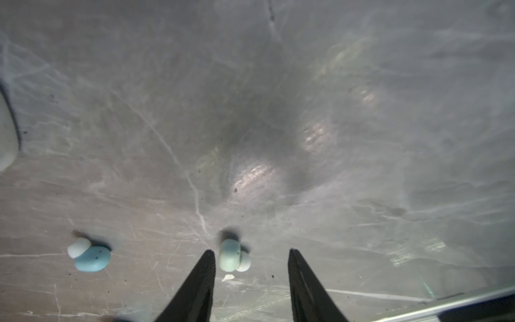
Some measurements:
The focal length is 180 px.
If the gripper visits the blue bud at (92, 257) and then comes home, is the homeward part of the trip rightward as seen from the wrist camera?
yes
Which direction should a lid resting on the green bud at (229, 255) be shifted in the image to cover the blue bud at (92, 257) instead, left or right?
left
